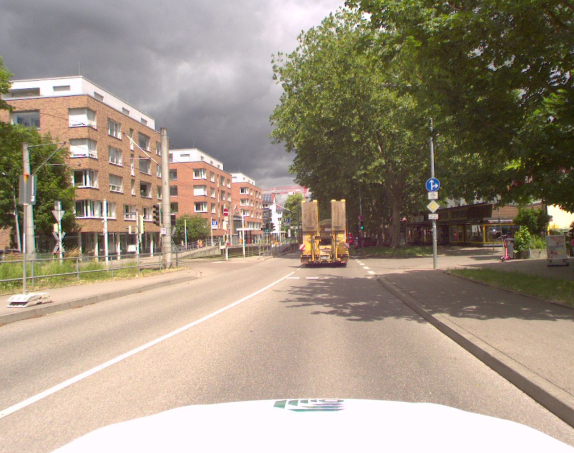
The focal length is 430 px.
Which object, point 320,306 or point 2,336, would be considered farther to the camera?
point 320,306

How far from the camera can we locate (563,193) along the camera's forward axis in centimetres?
788

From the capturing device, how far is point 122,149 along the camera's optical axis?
46.0m

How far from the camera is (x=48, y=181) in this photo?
35.0 m

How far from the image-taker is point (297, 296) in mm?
11590

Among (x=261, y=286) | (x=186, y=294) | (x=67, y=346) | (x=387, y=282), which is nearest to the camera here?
(x=67, y=346)

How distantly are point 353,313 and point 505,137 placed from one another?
15.0 ft

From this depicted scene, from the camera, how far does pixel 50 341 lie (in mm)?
6720

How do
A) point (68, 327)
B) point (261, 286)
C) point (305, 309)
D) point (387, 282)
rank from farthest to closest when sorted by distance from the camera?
1. point (261, 286)
2. point (387, 282)
3. point (305, 309)
4. point (68, 327)

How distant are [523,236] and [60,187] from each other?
35.0m

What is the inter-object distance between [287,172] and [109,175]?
67.7 feet

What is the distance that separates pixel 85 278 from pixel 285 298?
9.01m

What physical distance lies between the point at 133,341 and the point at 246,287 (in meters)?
7.54

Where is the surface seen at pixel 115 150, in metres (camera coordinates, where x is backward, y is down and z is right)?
(-45.33, -7.68, -17.52)

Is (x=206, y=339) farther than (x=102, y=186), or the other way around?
(x=102, y=186)

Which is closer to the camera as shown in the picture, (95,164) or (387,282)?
(387,282)

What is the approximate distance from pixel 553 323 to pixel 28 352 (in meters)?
7.58

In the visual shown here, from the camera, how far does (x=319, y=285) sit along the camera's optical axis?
1430 cm

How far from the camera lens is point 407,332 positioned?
271 inches

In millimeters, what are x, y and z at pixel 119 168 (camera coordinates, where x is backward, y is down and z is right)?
(-45257, -5853, -17135)

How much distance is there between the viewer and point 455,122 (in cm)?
812

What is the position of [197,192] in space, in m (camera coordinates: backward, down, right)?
(-72.97, -5.55, -14.82)

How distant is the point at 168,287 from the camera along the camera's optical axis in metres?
14.4
